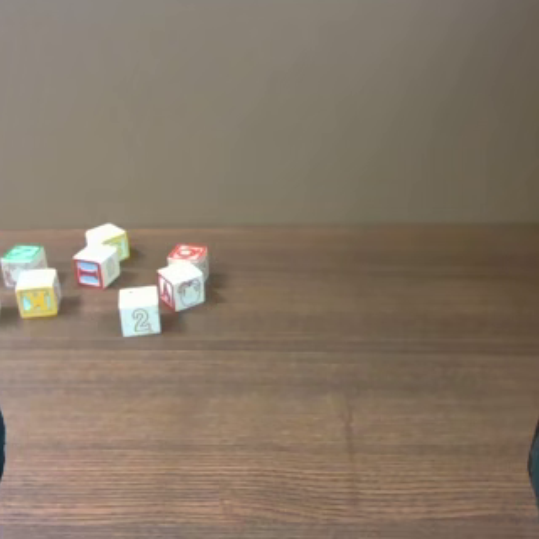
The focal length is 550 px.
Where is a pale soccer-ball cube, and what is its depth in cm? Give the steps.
Pixel: (140, 314)
Edge pixels: (137, 289), (141, 334)
Apparent size = √((141 - 137)² + (334 - 289)²) = 45 px
Physical size ≈ 3.6 cm
Distance from the camera = focal length × physical size / apparent size = 550 × 3.6 / 45 = 44.0 cm
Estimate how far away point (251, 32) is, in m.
0.55
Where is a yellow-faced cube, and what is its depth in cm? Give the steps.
Pixel: (39, 280)
Edge pixels: (36, 271), (40, 316)
Apparent size = √((40 - 36)² + (316 - 271)²) = 45 px
Physical size ≈ 3.9 cm
Distance from the camera = focal length × physical size / apparent size = 550 × 3.9 / 45 = 47.7 cm
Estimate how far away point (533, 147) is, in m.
0.61
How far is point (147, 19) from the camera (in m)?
0.54
